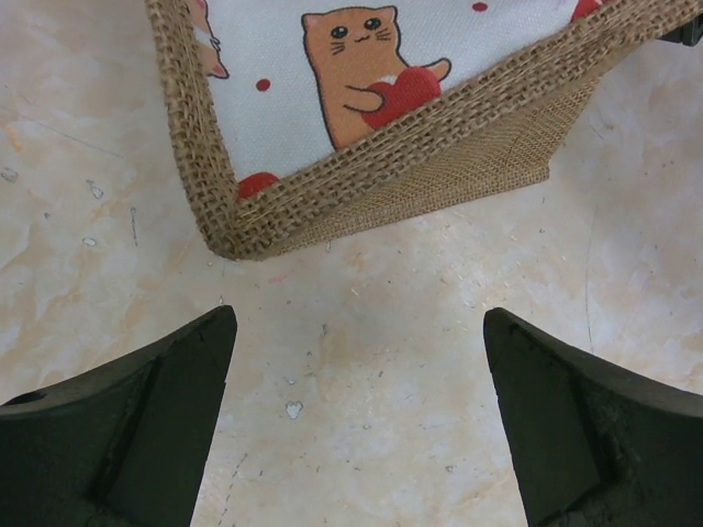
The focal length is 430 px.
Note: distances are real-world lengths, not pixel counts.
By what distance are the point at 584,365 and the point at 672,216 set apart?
21.0 cm

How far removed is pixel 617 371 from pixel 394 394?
5.81 inches

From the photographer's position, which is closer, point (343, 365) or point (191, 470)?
point (191, 470)

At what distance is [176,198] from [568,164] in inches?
8.29

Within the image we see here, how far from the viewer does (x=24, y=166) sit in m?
0.20

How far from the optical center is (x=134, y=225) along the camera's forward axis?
208mm

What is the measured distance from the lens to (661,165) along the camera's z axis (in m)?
0.25

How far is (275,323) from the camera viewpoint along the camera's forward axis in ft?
0.71

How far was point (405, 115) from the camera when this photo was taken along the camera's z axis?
0.328 feet

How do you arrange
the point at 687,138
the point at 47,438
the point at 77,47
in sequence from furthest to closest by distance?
the point at 687,138
the point at 77,47
the point at 47,438

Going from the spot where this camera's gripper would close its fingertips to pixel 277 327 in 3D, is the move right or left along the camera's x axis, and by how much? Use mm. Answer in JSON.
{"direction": "left", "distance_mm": 41}

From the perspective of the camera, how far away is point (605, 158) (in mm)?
242

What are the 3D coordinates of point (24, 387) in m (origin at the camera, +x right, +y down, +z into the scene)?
(-0.158, 0.058, 0.201)

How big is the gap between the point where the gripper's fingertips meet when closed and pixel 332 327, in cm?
7.4

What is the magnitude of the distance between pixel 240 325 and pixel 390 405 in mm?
88

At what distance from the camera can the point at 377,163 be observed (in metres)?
0.10

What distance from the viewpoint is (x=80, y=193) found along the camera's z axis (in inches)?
8.06

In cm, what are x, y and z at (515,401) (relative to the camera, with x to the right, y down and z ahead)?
(4.4, 3.8, 11.9)

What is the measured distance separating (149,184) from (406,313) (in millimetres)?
144

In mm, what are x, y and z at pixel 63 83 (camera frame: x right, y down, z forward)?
(-141, -87, 204)

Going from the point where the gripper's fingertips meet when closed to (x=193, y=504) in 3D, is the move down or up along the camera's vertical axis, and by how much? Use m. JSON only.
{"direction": "down", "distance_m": 0.046}

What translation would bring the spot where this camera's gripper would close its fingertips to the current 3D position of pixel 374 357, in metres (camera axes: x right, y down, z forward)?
(0.008, 0.029, 0.075)

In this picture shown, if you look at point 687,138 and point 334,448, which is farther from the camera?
point 687,138

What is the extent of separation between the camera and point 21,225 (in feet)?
0.66

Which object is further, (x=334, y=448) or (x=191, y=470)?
(x=334, y=448)

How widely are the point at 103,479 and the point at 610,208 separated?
0.858ft

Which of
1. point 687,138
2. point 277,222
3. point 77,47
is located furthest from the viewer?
point 687,138
